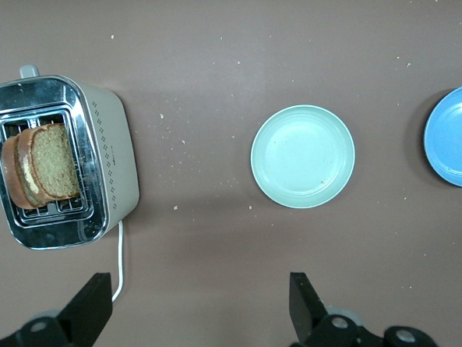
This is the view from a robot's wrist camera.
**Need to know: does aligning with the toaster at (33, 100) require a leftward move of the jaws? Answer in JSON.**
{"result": true}

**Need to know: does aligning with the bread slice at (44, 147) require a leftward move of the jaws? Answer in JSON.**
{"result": true}

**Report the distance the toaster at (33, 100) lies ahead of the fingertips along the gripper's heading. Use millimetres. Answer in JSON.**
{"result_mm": 260}

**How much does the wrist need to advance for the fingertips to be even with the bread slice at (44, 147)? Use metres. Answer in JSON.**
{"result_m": 0.242}

